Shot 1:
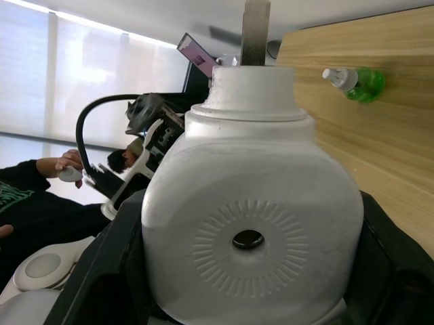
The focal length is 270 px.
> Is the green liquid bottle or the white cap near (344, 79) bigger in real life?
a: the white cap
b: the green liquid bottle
b: the green liquid bottle
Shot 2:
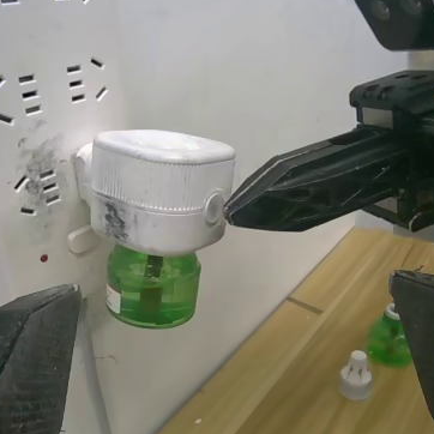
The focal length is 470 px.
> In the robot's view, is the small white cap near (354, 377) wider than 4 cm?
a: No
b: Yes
a: No
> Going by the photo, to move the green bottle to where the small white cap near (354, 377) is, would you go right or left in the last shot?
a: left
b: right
b: right
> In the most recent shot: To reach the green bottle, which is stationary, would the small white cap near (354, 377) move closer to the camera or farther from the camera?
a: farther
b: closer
b: closer
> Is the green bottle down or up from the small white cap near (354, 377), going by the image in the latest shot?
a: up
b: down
a: up
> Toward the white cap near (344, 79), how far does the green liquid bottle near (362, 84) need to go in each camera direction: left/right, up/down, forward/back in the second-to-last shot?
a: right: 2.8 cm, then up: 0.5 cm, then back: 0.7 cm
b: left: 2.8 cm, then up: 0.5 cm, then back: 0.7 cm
b: left: 2.8 cm, then up: 0.5 cm, then back: 0.7 cm
